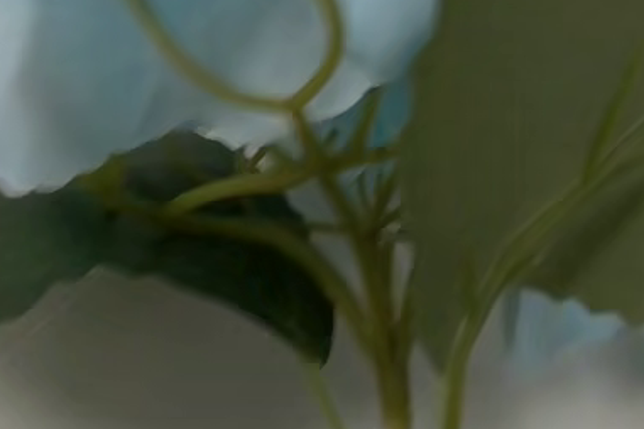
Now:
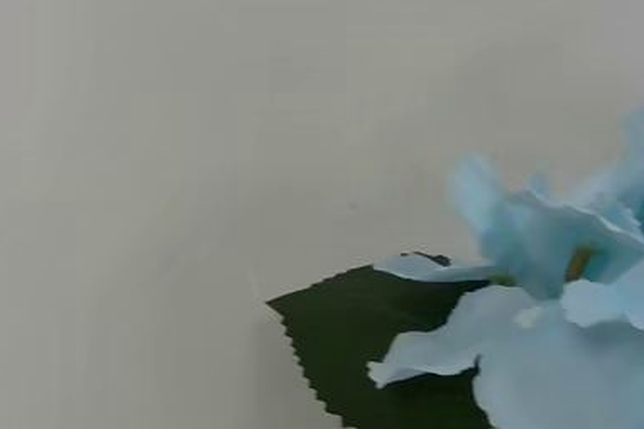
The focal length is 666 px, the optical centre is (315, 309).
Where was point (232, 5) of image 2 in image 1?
out of view
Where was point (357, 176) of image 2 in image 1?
out of view
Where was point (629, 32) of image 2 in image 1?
out of view
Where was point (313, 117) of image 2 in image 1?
out of view
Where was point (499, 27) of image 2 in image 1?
out of view
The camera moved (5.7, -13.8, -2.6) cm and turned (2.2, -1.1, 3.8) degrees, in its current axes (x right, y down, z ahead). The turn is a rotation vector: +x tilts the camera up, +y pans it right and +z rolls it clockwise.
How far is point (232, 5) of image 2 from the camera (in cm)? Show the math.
In image 1: out of view, so can't triangulate
Estimated depth ≈ 22.6 cm
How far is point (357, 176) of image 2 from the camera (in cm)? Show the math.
In image 1: out of view, so can't triangulate
Estimated depth ≈ 21.3 cm
